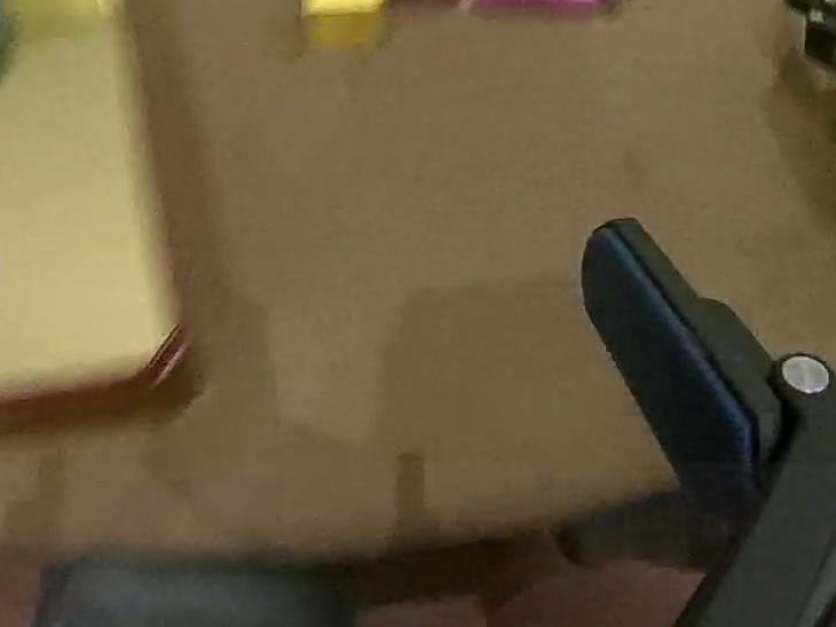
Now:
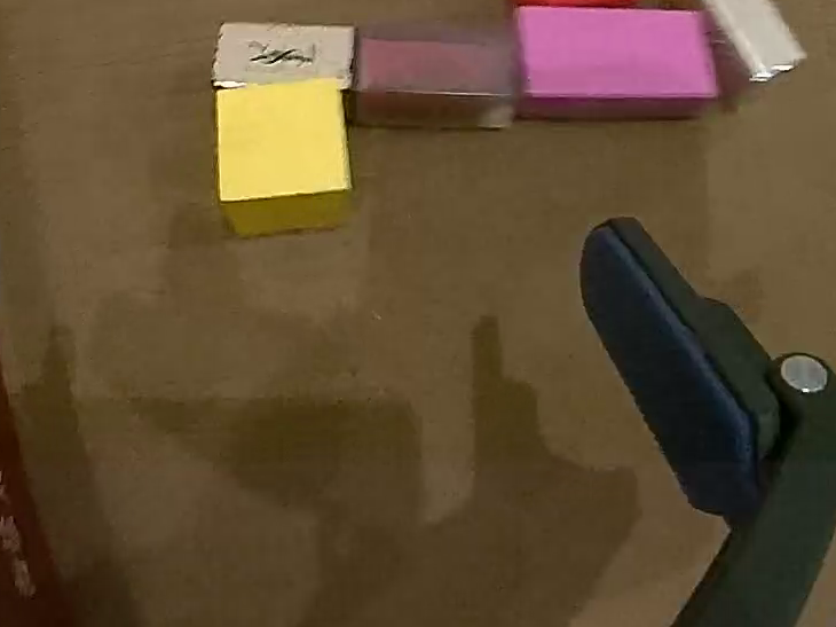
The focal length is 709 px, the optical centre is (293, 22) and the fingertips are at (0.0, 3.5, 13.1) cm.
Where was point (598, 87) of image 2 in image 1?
out of view
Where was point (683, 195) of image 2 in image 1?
[576, 48]
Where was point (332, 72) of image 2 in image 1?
out of view
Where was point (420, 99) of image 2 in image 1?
out of view
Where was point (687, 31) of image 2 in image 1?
out of view
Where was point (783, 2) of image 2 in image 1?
out of view
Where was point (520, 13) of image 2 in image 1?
out of view
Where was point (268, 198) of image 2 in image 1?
[334, 13]
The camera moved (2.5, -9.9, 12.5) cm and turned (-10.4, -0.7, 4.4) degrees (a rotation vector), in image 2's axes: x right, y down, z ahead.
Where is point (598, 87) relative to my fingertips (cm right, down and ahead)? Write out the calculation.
Same point in image 1: out of view, so can't triangulate
Depth by eye ≈ 17.6 cm
Right of the camera ≈ 8.1 cm
Down from the camera ≈ 1.7 cm
Offset = (right, down, depth) − fingertips = (8.1, 1.7, 17.6) − (0.0, 3.5, 13.1) = (8.1, -1.8, 4.5) cm
Is that point where the fingertips would close? no
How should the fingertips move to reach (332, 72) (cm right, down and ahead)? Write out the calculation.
Same point in image 1: out of view, so can't triangulate
Depth by eye ≈ 18.4 cm
Right of the camera = (x − centre x) × depth / focal length = (332 − 293) × 18.4 / 709 = 1.0 cm
Down from the camera = (y − centre y) × depth / focal length = (72 − 22) × 18.4 / 709 = 1.3 cm
Offset = (right, down, depth) − fingertips = (1.0, 1.3, 18.4) − (0.0, 3.5, 13.1) = (1.0, -2.2, 5.3) cm
Is that point where the fingertips would close? no
